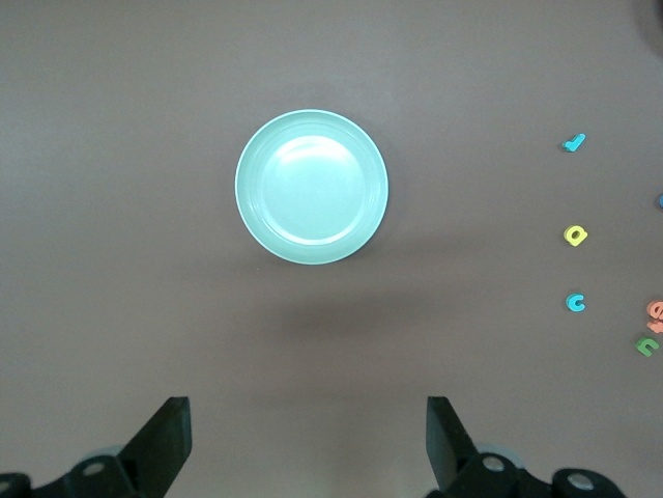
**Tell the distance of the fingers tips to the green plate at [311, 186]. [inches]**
around 15.8 inches

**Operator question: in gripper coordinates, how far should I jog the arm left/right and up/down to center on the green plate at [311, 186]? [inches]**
left 0.8 inches / up 4.7 inches

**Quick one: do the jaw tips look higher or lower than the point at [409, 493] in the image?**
higher

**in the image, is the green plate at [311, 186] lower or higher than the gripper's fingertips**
higher

